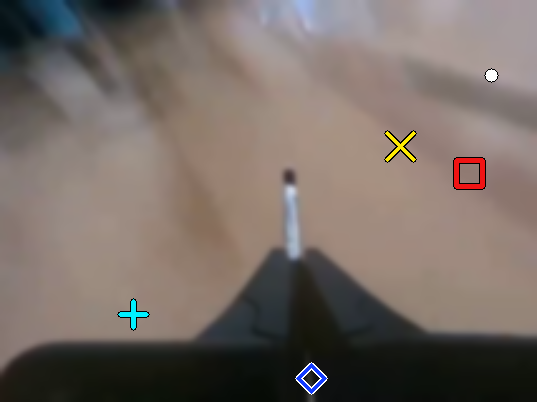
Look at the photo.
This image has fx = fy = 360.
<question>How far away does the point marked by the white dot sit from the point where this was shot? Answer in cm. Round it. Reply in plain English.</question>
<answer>Close to 26 cm.</answer>
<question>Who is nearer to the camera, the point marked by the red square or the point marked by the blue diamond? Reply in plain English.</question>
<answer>Looks like the point marked by the blue diamond.</answer>
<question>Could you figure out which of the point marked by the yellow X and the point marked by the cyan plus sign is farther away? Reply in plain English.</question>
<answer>The point marked by the yellow X is more distant.</answer>
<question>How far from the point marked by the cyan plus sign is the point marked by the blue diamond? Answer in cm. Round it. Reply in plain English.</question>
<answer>Close to 13 cm.</answer>
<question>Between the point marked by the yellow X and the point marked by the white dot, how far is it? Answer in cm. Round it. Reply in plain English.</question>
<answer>Straight line: 10 cm.</answer>
